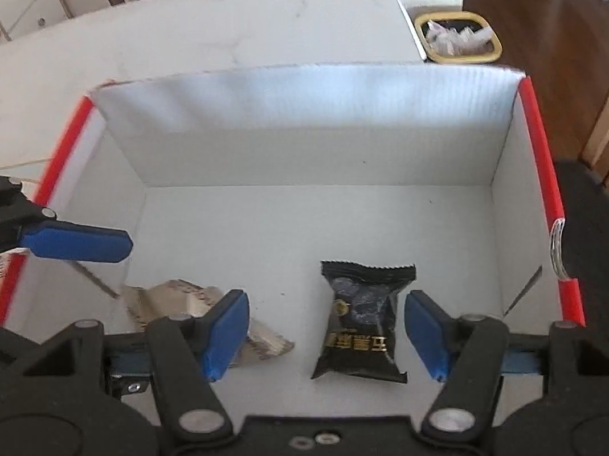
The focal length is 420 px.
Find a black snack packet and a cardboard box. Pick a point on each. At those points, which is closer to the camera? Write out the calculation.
Black snack packet: at (358, 346), depth ≈ 22.0 cm
Cardboard box: at (238, 179), depth ≈ 31.8 cm
Compare the depths: 22.0 < 31.8
Closer: black snack packet
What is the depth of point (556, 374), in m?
0.063
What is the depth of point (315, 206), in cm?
30.7
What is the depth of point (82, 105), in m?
0.246
